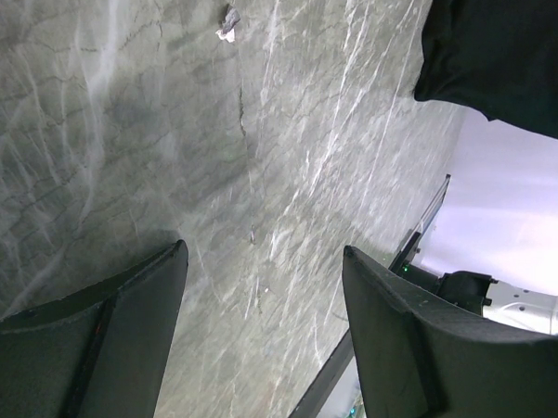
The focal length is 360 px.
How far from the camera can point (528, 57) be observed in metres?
0.31

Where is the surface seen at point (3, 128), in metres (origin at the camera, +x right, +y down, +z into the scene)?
(-0.065, -0.019, 0.084)

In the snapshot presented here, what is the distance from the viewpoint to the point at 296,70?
0.570 ft

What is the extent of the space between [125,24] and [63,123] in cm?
3.2

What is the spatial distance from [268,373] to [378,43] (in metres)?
0.27

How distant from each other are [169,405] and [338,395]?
19.35 inches

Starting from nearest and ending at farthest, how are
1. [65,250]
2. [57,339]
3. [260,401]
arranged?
[57,339] < [65,250] < [260,401]

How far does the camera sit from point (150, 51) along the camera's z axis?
0.354 feet

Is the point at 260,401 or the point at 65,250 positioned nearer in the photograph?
the point at 65,250

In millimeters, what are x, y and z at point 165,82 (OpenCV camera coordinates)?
(-37, -41, 116)

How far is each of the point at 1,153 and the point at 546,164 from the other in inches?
31.11

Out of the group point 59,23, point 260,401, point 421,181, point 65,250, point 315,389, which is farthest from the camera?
point 421,181

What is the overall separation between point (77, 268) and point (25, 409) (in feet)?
0.20

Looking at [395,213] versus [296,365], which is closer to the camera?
[296,365]

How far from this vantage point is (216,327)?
7.94 inches

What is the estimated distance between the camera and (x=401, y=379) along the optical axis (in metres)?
0.08

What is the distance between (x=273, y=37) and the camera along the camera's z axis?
151mm

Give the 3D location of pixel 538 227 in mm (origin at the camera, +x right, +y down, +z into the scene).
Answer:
(519, 37, 723)

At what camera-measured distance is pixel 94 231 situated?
11.5cm

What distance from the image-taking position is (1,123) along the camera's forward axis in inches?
3.30

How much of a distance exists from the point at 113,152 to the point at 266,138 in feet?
0.26

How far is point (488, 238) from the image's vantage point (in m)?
0.81

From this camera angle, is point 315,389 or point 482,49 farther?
point 315,389
